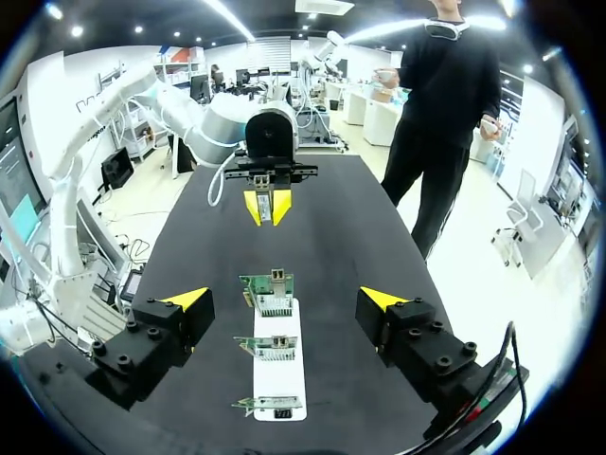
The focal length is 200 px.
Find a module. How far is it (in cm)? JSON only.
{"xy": [268, 293], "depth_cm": 25.0}
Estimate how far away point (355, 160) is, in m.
0.738
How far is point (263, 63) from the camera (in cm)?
421.0
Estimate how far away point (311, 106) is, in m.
2.252
